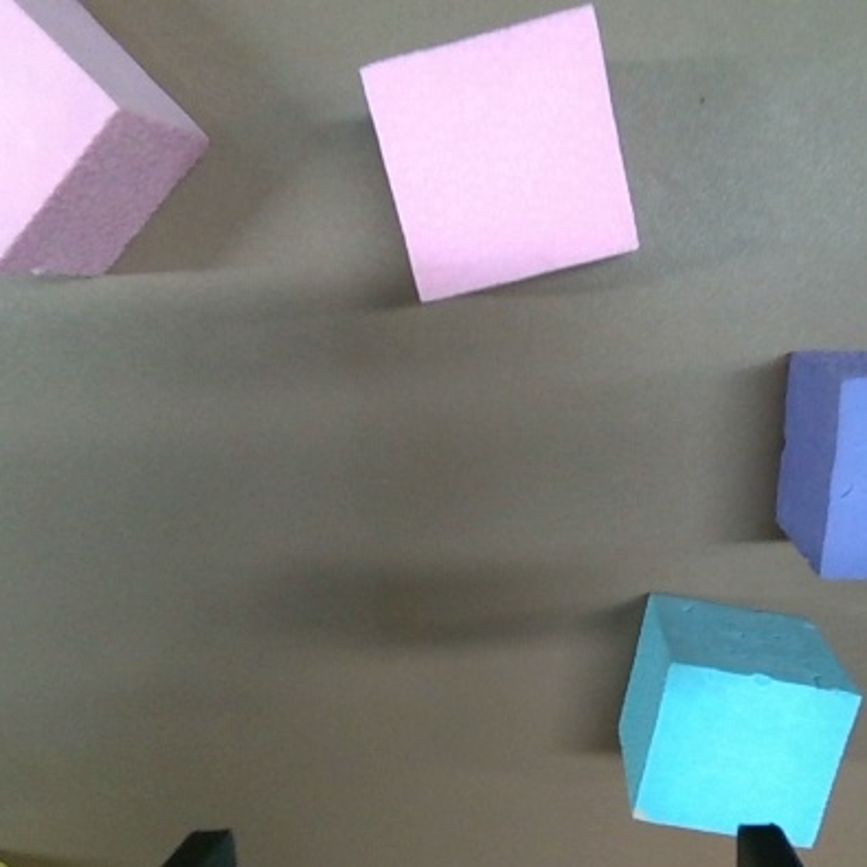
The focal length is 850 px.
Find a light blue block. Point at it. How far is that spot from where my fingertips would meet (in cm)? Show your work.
Where the fingertips would meet: pixel (488, 839), depth ≈ 16.4 cm
Light blue block: pixel (742, 703), depth ≈ 26.3 cm
Ahead = object depth - fingertip depth = 26.3 - 16.4 = 9.9 cm
Right of the fingertips ≈ 7.2 cm
Down from the fingertips ≈ -0.6 cm
Straight-line distance = √(ahead² + right² + down²) = √(9.9² + 7.2² + (-0.6)²) = 12.3 cm
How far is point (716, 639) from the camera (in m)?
0.283
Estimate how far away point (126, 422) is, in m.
0.299
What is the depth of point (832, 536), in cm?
24.6
